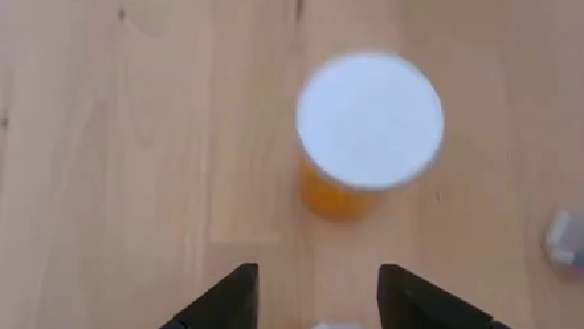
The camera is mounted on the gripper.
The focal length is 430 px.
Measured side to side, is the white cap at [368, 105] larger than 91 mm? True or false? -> false
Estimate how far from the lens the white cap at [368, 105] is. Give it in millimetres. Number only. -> 130
